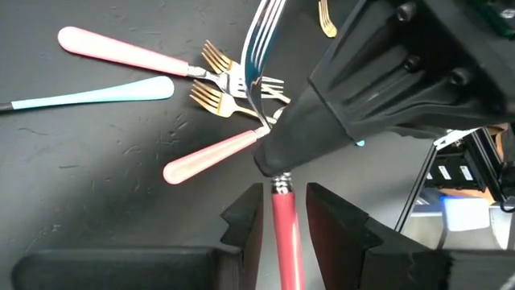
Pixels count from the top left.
**Question:** what in-plane offset gets the end effector aligned with the pink handle at pixel (x=83, y=43) in the wrist cam view
Report lengths in m. Reply in plain English.
**Answer:** Relative to where the gripper currently aims, the pink handle at pixel (x=83, y=43) lies 0.146 m to the left and 0.063 m up.

**Question:** How much must you move, and which ways, to put your fingers on the light-blue handle at pixel (x=153, y=89)? Report lengths in m. Reply in plain English.
**Answer:** To bring the fingertips to the light-blue handle at pixel (x=153, y=89), the gripper must move 0.103 m to the left, 0.027 m up and 0.130 m forward.

**Question:** how far is the pink handle at pixel (x=83, y=43) in front of gripper along the direction its pointing
Report lengths in m. Reply in plain English.
**Answer:** Along where the gripper points, the separation between its tips and the pink handle at pixel (x=83, y=43) is 0.117 m.

